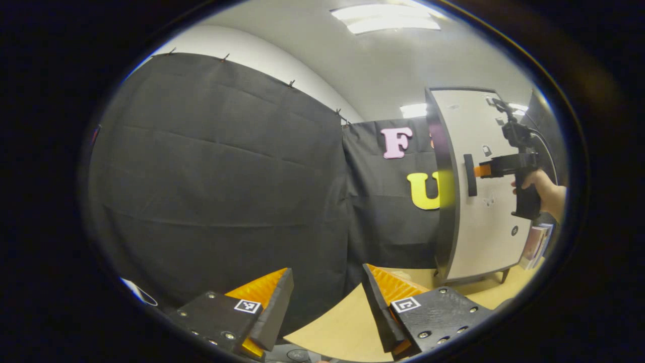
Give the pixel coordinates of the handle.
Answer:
(470, 175)

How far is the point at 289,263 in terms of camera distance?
0.388 m

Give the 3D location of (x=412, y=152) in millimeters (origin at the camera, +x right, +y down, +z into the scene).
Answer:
(311, -124, 482)

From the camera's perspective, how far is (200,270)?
220 mm

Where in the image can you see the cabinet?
(483,202)

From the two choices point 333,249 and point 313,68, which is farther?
point 313,68

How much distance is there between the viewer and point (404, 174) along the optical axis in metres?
0.481

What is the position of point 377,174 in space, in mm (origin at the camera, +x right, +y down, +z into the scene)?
(185, -34, 510)

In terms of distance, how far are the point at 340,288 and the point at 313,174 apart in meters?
0.530

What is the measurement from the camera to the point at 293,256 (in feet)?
1.314

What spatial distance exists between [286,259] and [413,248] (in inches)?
16.04

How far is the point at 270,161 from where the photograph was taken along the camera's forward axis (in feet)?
1.255

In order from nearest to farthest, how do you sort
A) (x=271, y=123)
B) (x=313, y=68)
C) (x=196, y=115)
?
(x=196, y=115), (x=271, y=123), (x=313, y=68)

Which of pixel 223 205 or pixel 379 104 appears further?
pixel 379 104

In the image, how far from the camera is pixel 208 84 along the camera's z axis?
0.246 m

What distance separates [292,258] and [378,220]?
30.4 cm

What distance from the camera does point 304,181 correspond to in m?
0.450

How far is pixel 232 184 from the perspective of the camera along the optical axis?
1.018ft

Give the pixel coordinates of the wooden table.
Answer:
(342, 327)

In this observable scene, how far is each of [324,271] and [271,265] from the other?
206 millimetres
